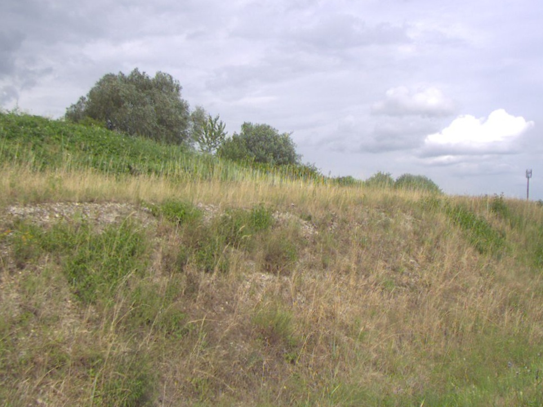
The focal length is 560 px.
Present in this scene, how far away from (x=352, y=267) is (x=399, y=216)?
12.8 feet

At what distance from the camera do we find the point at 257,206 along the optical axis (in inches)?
375

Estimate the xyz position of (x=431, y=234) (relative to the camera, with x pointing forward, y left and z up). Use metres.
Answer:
(12.78, -3.61, -0.68)

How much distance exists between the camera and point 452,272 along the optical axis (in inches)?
448

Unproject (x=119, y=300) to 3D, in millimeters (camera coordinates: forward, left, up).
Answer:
(6207, 1711, -1055)

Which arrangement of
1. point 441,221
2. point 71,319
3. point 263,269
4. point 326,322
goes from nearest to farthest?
point 71,319 → point 326,322 → point 263,269 → point 441,221

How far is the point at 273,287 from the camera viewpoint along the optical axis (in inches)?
300

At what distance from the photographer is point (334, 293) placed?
8.34m

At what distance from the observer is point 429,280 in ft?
34.6

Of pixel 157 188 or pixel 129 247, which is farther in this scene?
pixel 157 188

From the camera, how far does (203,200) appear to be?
9473mm

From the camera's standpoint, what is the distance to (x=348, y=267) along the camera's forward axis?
30.9ft

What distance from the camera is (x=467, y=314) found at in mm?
9642

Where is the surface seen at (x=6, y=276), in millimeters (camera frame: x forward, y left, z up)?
(5765, 2786, -740)

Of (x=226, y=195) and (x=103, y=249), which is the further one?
(x=226, y=195)

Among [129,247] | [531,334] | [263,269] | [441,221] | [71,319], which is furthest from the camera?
[441,221]

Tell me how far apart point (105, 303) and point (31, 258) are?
1.06m

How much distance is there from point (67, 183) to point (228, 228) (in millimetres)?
2647

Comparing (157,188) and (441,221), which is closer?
(157,188)

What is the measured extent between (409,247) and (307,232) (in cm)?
281

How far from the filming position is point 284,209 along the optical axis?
10.7m

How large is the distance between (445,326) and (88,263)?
5.64m

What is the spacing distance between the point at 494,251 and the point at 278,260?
7944 millimetres
